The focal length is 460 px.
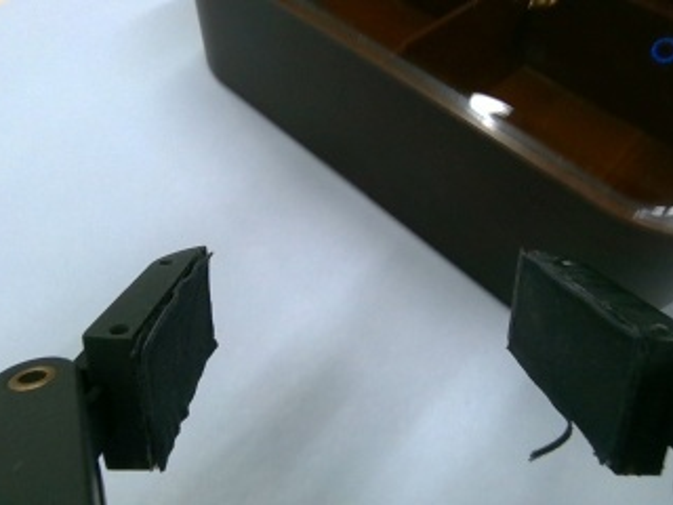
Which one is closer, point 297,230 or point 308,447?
point 308,447

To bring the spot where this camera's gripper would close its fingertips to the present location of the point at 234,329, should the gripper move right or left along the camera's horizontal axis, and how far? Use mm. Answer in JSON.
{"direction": "left", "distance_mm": 43}

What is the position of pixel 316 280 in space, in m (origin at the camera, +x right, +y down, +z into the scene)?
(-0.008, 0.011, 0.176)

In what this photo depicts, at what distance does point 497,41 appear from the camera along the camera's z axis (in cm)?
22.5

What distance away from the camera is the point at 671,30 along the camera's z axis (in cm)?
19.9

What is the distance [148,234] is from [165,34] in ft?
0.446

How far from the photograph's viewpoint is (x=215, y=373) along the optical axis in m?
0.155

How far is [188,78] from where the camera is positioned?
23.3 cm

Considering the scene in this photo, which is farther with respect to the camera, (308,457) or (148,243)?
(148,243)

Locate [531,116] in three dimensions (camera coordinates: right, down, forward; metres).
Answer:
(0.097, -0.068, 0.231)

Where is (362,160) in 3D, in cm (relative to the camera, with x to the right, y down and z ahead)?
(1.0, -3.7, 18.5)

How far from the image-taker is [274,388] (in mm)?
154

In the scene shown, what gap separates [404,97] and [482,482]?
0.124m

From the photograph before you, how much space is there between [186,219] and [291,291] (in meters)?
0.055

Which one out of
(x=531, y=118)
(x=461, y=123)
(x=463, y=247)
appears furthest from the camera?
(x=531, y=118)

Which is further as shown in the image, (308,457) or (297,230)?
(297,230)

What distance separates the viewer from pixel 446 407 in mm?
154

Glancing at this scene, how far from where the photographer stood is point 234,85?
0.223 meters

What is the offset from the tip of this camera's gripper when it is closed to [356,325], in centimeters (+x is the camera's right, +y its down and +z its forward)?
(0.1, 1.9, 5.4)

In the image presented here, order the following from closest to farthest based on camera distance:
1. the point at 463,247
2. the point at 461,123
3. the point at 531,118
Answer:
the point at 461,123
the point at 463,247
the point at 531,118

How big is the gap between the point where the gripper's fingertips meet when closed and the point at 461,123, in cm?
6.0

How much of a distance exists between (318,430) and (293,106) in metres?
0.131

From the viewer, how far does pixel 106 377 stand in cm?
6.3

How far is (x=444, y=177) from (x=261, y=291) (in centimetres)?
7.8

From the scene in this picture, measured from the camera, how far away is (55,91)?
222 millimetres

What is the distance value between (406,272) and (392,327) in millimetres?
24

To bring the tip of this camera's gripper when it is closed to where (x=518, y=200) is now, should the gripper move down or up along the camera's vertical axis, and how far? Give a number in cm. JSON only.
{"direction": "up", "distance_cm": 2.3}
